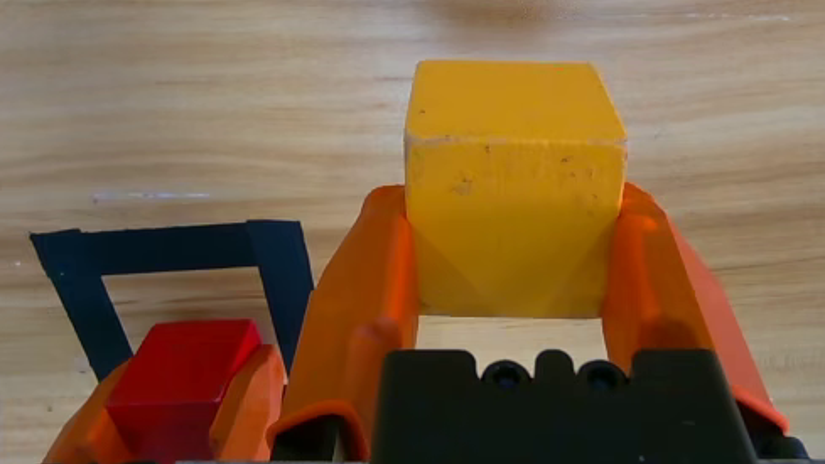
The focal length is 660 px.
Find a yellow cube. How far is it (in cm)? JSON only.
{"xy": [515, 145], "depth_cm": 12.1}
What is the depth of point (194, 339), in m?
0.248
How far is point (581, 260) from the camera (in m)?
0.133
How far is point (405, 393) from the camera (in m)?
0.077
